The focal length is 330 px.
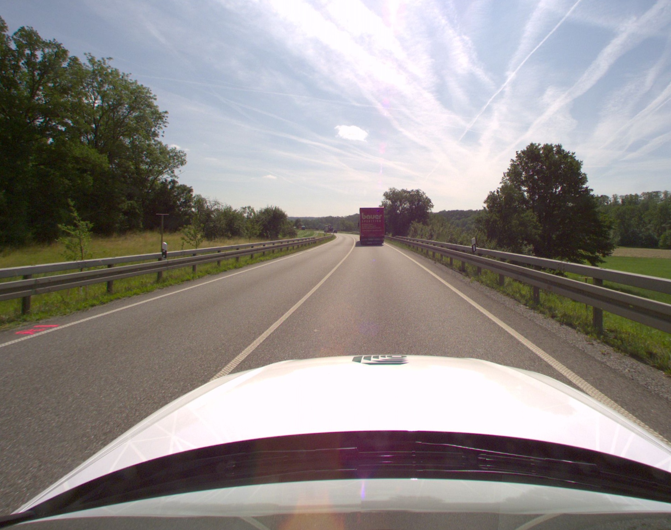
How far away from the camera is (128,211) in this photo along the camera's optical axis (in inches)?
1923

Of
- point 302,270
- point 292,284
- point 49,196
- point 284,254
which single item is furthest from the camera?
point 49,196

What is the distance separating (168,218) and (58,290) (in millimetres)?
50518

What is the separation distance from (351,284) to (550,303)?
4957 millimetres

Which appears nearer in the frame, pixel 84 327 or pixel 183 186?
pixel 84 327

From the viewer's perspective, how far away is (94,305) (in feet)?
26.4

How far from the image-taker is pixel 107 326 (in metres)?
6.04

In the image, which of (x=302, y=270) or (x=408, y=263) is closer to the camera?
(x=302, y=270)

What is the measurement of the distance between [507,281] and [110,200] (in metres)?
49.2

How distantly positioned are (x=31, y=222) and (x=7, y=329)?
3902cm

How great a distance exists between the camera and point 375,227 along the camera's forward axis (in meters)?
33.7

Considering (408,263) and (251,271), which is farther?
(408,263)

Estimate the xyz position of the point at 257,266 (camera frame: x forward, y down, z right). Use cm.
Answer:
(1504, 2, -323)

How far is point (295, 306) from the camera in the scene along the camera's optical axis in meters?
6.91

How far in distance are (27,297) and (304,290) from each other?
5.38m

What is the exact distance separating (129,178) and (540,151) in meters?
65.5

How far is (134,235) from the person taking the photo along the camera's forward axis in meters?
47.1

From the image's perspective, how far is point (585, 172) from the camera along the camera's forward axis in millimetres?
47524

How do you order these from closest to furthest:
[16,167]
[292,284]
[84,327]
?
[84,327], [292,284], [16,167]

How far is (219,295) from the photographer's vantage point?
28.0 ft

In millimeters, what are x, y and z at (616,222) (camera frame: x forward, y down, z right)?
(45645, -6188, 43227)

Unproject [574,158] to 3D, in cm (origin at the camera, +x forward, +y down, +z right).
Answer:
(4549, -1591, 3667)

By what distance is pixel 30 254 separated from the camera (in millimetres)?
30308
